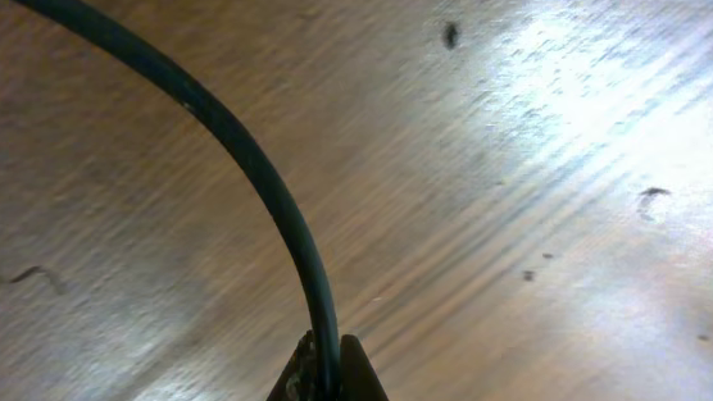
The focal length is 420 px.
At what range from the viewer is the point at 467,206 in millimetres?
130

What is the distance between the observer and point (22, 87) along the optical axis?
7.8 centimetres

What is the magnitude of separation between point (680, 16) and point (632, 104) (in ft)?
0.087

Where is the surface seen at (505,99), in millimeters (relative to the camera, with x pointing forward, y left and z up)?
(118, -42, 28)

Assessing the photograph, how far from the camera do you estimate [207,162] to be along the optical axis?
97mm

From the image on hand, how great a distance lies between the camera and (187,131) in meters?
0.093

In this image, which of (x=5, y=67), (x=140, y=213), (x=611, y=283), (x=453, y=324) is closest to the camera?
(x=5, y=67)

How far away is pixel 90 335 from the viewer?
0.345ft

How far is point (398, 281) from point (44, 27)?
11.0cm

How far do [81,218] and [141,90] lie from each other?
3.3 cm

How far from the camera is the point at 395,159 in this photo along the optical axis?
11.5 cm

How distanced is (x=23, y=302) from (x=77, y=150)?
0.042 meters

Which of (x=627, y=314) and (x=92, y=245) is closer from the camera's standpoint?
(x=92, y=245)

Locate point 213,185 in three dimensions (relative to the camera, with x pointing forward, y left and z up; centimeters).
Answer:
(10.0, 3.5, 0.4)

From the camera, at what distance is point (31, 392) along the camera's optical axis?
0.349ft

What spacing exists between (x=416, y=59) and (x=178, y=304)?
8.9 cm

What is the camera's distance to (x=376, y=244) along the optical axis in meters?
0.124

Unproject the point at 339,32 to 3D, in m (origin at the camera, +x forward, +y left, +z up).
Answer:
(0.095, 0.004, 0.038)

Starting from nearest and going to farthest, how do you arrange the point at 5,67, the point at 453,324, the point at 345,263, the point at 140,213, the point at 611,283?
the point at 5,67 → the point at 140,213 → the point at 345,263 → the point at 453,324 → the point at 611,283

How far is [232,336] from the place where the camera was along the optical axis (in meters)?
0.121

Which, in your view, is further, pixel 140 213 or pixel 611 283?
pixel 611 283

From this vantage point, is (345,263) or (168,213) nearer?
(168,213)
